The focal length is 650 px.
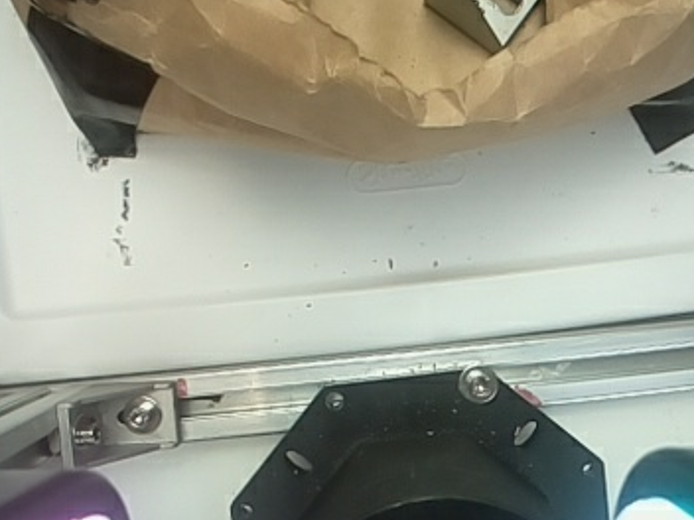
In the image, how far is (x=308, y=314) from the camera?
281 mm

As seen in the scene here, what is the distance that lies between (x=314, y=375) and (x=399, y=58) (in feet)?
0.466

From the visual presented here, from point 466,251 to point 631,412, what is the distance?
0.102 meters

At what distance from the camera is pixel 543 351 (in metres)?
0.278

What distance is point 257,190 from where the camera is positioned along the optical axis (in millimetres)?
284

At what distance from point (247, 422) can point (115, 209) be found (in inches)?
4.34

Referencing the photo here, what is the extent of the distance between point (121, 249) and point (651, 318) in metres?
0.234

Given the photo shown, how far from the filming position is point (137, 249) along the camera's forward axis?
0.286m

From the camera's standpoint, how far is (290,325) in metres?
0.281

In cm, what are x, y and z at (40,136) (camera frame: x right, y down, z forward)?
(-13.7, -5.5, 28.9)

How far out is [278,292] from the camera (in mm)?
282

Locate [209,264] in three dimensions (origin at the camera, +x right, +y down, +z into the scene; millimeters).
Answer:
(-60, 2, 284)

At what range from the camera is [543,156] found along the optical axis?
27.9 cm

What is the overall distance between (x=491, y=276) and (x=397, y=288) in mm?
41

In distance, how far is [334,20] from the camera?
28.1cm

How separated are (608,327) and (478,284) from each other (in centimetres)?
6.0

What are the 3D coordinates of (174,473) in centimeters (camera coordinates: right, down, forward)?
(-7.7, 9.5, 28.5)

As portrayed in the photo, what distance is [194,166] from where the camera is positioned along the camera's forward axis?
286 mm
